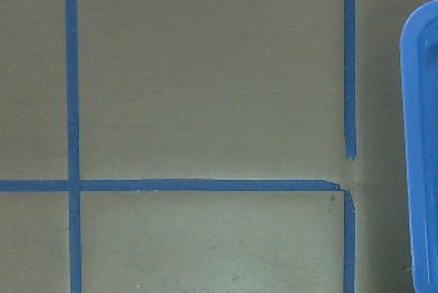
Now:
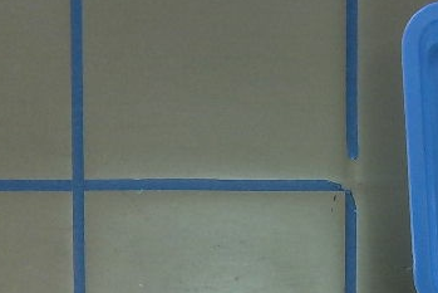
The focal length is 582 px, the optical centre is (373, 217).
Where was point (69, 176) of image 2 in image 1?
[65, 176]
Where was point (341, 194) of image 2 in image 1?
[340, 194]
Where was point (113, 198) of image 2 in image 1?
[109, 198]
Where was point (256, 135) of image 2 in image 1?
[254, 134]
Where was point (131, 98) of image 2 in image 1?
[127, 98]
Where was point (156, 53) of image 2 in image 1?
[152, 52]
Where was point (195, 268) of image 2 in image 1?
[192, 269]
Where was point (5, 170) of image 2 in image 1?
[0, 171]
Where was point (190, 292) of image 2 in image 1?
out of view
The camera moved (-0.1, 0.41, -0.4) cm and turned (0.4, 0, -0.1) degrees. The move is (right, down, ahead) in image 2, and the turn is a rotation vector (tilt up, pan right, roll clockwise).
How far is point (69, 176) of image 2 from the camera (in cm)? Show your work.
In image 1: (65, 176)
Lens distortion: small
Without the rotation = (65, 176) rotated by (-0.4, 0, 0.1) degrees = (65, 180)
Disparity in x = 65 - 69 = -4 px, too small to triangulate
Depth by eye ≈ 51.2 cm
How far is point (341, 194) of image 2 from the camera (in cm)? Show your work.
In image 1: (340, 194)
Lens distortion: small
Without the rotation = (340, 194) rotated by (-0.4, 0, 0.1) degrees = (340, 198)
Disparity in y = 198 - 194 = 4 px, too small to triangulate
Depth by eye ≈ 51.7 cm
